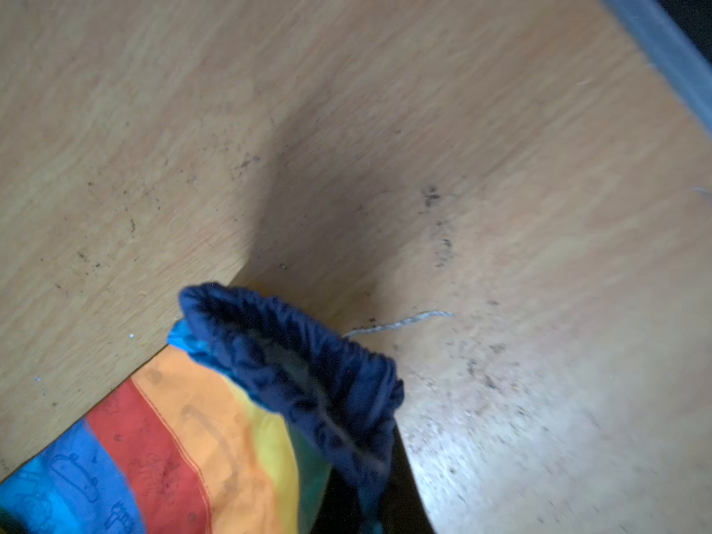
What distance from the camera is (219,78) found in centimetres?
18.2

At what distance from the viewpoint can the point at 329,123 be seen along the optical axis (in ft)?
0.559

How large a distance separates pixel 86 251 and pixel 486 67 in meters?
0.273

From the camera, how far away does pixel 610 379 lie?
5.89 inches

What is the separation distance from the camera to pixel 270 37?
0.175m

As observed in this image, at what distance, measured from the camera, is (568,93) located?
5.74 inches

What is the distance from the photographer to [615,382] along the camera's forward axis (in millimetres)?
149

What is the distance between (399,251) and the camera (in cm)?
16.6

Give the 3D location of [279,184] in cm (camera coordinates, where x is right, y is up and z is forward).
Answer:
(-4.5, 4.6, 17.8)

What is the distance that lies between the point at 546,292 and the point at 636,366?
0.054 metres

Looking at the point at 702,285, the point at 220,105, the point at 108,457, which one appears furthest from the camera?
the point at 108,457

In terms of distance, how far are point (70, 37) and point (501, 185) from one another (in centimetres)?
29.3

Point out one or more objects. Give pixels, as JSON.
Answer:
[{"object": "loose thread", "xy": [398, 324]}]

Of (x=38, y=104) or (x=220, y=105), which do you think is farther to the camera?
(x=38, y=104)

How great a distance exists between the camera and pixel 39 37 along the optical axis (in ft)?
0.678

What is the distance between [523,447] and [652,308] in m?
0.091

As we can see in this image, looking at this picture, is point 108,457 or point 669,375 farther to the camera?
point 108,457

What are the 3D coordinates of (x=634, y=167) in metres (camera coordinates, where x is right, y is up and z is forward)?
(0.134, 0.045, 0.142)
